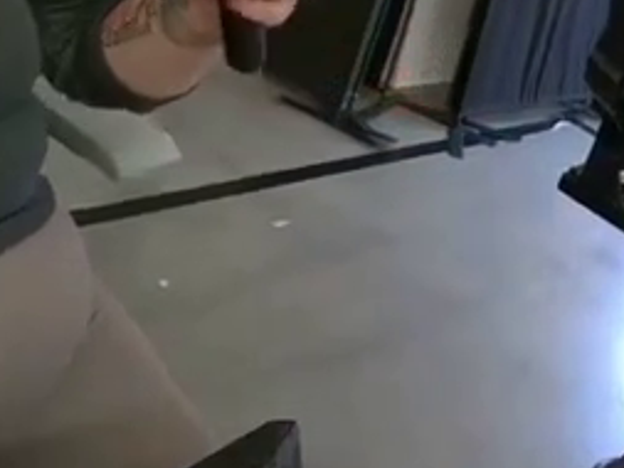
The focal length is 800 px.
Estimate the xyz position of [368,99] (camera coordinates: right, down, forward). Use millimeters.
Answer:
(222, -490, 3018)

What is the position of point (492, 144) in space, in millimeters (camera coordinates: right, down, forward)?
(690, -343, 3023)

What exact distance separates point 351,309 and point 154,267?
47.0 cm

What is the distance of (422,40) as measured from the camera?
3.050m

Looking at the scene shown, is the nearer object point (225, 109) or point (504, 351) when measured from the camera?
point (504, 351)

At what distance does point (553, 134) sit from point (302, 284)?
166.6cm

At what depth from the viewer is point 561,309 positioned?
2155 millimetres

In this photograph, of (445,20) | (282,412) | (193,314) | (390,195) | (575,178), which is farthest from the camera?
(445,20)

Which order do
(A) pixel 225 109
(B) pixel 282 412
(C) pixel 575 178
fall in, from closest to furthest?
(C) pixel 575 178 → (B) pixel 282 412 → (A) pixel 225 109

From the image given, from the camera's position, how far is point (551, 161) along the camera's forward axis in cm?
300.4

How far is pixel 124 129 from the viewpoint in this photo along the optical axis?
87.9 cm

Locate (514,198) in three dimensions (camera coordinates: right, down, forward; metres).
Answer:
(0.691, -0.123, 2.676)

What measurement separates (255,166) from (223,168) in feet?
0.339

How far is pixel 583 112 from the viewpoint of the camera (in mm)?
3408

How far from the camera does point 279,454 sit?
0.310 feet

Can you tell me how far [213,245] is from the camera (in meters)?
2.085

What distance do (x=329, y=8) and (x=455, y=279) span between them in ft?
3.817

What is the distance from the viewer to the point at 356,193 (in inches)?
97.08

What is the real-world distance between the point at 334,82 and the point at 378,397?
4.841 feet

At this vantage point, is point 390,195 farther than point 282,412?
Yes

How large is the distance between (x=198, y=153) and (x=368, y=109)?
0.795 m

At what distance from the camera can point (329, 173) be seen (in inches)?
99.79

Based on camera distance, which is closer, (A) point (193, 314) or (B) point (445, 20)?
(A) point (193, 314)
